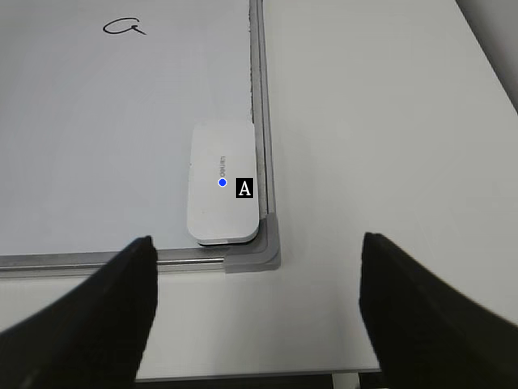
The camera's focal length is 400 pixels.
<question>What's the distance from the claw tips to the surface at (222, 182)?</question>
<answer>22.6 centimetres</answer>
